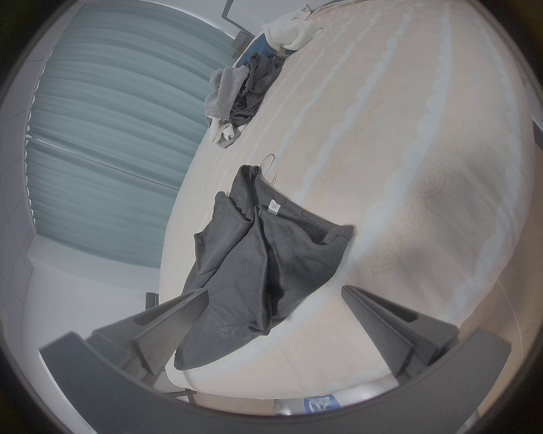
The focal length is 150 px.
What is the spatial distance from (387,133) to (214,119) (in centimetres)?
34.9

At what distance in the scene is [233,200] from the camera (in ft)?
0.744

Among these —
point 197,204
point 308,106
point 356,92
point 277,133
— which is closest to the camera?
point 356,92

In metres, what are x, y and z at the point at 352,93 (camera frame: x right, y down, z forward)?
(0.092, -0.140, 0.121)

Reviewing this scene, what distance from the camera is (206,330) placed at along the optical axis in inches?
7.68

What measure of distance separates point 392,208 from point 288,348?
0.142 meters

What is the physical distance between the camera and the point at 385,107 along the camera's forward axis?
0.091m

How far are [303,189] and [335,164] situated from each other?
4.0 centimetres

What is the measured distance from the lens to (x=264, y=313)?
108mm

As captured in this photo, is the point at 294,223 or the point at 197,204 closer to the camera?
the point at 294,223

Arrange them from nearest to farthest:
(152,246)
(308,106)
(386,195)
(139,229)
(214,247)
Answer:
(386,195), (308,106), (214,247), (139,229), (152,246)

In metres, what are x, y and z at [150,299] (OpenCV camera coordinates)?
(-1.871, 1.264, 1.676)

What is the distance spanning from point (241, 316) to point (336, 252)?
0.126m

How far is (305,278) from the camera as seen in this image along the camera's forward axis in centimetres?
10.8

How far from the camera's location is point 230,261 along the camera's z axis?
0.590ft

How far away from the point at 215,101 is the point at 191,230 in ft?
1.230

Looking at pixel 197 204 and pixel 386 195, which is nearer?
pixel 386 195

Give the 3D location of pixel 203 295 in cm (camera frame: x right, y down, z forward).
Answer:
(-4.3, 5.0, 8.2)

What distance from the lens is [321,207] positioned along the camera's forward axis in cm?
12.3

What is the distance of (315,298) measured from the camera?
103mm

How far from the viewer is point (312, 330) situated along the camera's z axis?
0.317 feet

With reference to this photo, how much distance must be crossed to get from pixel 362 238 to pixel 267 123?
247 mm
